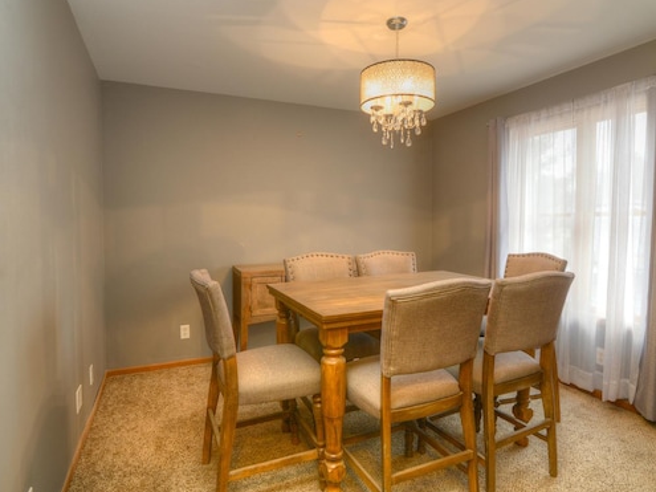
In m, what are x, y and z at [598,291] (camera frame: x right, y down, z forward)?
(1.95, 0.32, 2.81)

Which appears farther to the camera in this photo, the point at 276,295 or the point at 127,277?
the point at 127,277

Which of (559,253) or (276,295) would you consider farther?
(559,253)

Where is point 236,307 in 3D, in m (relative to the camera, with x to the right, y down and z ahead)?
(-0.80, 0.53, 3.52)

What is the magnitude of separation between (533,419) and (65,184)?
117 inches

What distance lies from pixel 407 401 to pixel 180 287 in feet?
8.13

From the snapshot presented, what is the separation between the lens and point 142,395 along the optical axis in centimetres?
294

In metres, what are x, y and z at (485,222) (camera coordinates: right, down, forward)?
(1.51, -0.23, 3.73)

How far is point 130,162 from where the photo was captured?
3.29 metres

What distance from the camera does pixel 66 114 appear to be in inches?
80.1

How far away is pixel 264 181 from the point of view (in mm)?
3728

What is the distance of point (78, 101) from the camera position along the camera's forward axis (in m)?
2.35

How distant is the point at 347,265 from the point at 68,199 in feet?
5.73

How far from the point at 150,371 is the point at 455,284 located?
2885 millimetres

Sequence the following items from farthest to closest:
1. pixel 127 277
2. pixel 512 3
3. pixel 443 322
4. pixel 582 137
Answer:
pixel 127 277, pixel 582 137, pixel 512 3, pixel 443 322

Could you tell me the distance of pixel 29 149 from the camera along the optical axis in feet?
4.76

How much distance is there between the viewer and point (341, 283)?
249 cm

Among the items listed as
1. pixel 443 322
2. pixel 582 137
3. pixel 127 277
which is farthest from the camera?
pixel 127 277

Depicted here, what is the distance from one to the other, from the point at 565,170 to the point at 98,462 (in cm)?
357

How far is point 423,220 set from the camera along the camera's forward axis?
4.47 meters

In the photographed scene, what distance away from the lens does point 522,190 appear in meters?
3.32

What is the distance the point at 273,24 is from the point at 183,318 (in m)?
2.48

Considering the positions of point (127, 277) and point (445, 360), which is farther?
point (127, 277)
